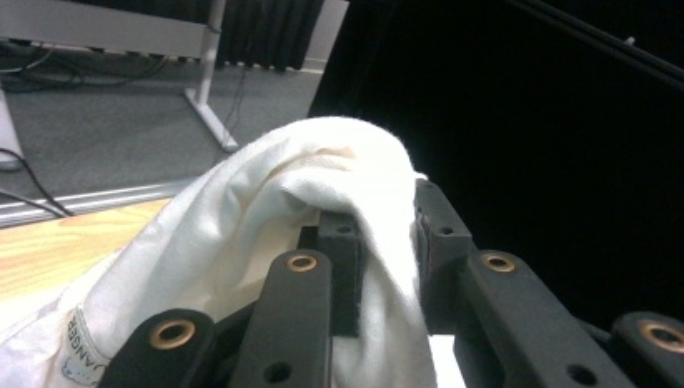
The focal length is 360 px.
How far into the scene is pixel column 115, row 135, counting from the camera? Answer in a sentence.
The distance from the camera to pixel column 115, row 135 is 1.39 m.
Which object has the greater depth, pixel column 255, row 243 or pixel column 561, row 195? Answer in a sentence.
Checking pixel column 255, row 243 against pixel column 561, row 195, the farther from the camera turns out to be pixel column 561, row 195.
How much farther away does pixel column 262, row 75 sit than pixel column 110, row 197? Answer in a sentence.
From the viewpoint, pixel column 262, row 75 is farther than pixel column 110, row 197 by approximately 1.17 m.
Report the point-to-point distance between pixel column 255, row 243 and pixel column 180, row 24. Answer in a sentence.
The segment joining pixel column 255, row 243 and pixel column 180, row 24 has a length of 1.71 m.
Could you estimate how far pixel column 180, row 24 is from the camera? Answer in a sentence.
The distance from the camera to pixel column 180, row 24 is 1.51 m.
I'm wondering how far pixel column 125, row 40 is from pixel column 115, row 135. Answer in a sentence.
The direct distance between pixel column 115, row 135 and pixel column 125, row 40 works out to 0.39 m.
